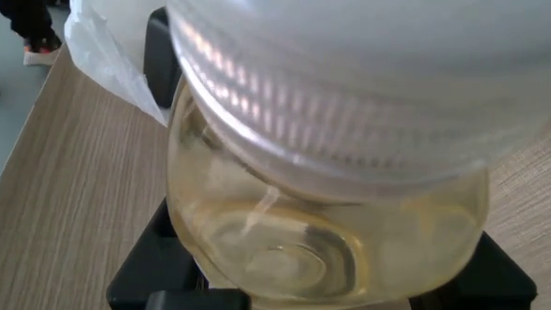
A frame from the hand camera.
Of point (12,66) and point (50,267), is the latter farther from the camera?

no

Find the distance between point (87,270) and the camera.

21.5 cm

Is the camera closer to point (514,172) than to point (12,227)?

no

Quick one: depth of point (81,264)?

21.6 cm

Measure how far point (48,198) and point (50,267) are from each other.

5.9 cm

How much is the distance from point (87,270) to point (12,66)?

143.8 cm

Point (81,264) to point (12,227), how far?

5.7 cm

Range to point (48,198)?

23.8 cm

